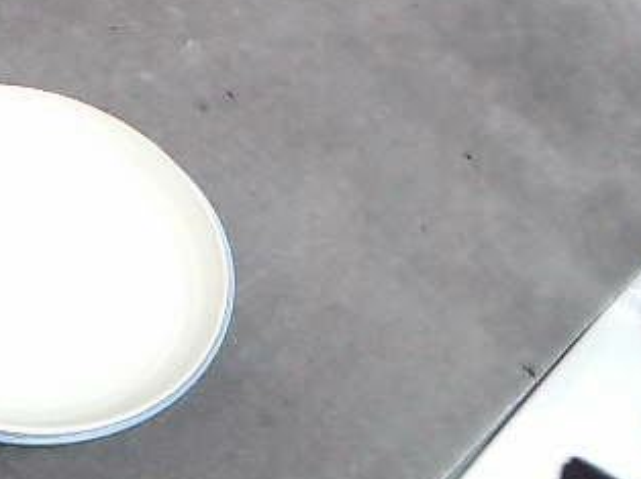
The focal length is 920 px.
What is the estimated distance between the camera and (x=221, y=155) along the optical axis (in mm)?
554

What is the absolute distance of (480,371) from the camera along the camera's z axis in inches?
20.73

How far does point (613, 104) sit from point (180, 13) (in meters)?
0.330

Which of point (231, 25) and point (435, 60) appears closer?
point (231, 25)

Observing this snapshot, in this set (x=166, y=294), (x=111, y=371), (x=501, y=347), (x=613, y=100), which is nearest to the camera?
(x=111, y=371)

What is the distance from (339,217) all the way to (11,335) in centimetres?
21.2

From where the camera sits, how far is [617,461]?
0.518 meters

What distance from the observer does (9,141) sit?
0.488 meters

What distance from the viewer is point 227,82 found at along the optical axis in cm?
59.5

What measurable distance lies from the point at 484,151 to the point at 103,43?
263mm

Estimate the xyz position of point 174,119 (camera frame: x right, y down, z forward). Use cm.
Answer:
(-8.9, -7.4, 56.0)

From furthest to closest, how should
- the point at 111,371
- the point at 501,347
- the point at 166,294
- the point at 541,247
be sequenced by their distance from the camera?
the point at 541,247
the point at 501,347
the point at 166,294
the point at 111,371

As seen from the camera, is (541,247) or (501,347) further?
(541,247)

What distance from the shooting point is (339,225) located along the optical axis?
1.819ft

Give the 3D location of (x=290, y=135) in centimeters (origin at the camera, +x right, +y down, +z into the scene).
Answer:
(-1.9, -6.6, 58.6)

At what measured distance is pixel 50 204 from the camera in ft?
1.568

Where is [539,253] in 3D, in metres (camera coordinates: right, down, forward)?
(0.136, 0.009, 0.600)

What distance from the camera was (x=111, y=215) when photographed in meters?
0.488

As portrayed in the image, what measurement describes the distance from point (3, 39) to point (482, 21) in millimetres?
365

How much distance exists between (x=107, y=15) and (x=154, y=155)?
132 mm

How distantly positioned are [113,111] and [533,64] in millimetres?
334

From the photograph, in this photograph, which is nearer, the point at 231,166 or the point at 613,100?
the point at 231,166

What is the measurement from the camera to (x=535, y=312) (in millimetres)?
568
